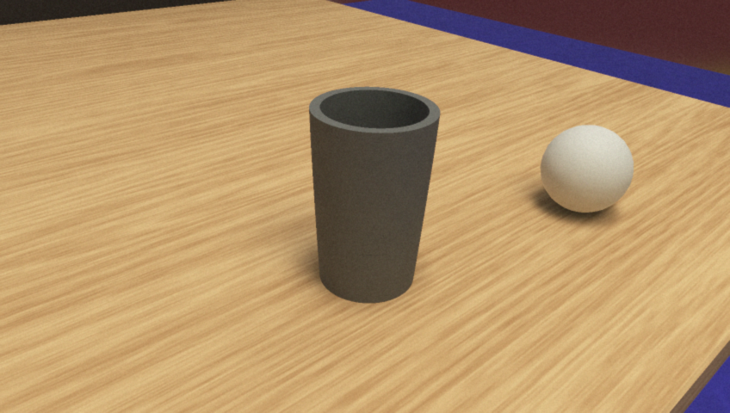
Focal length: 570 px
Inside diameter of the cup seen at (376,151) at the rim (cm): 5.1 centimeters
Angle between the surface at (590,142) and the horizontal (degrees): 31 deg
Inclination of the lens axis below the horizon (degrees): 30 deg
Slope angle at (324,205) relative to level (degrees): 87 deg
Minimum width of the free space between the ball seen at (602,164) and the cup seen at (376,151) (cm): 10.8 centimeters
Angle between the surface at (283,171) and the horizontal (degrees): 0 deg
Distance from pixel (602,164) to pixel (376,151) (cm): 17.1 centimeters
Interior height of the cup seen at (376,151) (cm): 9.3 centimeters
